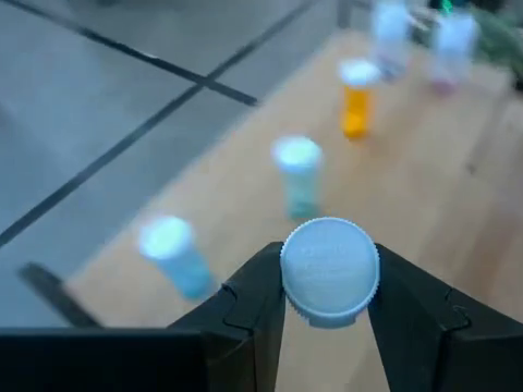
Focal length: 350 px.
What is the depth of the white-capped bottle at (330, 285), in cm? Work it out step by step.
Real size: about 2.9 cm
Edge pixels: (330, 217), (330, 328)
Size in pixels = 328 - 217 = 111 px
Depth = focal length * real size / size in pixels = 350 * 2.9 / 111 = 9.1 cm
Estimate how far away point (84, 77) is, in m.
2.076
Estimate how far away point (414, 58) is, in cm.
37.5
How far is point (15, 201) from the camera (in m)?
1.531
